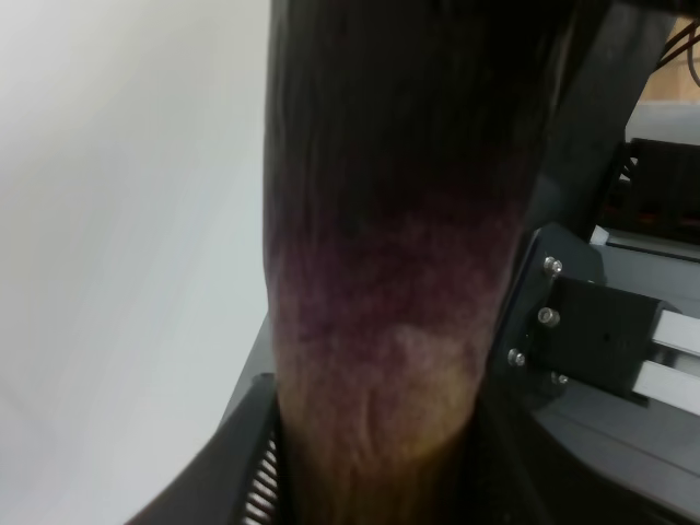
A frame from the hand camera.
<question>Range to the eggplant seen at [384, 327]? Roughly is fine. Write numbers in words.</question>
<answer>eighty-five millimetres</answer>
<question>How far from the camera would you say pixel [382, 185] is? Roughly is fine. Write numbers in words.</question>
<answer>seventy-seven millimetres</answer>
<question>Of pixel [60, 148] and pixel [354, 48], which lies nearer to the camera?</question>
<answer>pixel [354, 48]</answer>
<question>pixel [191, 217] further from lens than pixel [6, 198]
Answer yes or no.</question>
<answer>yes</answer>
<question>How much is the distance from the eggplant seen at [384, 327] to pixel [382, 185]? Roughly is fine. Write numbers in words.</question>
<answer>nineteen millimetres</answer>
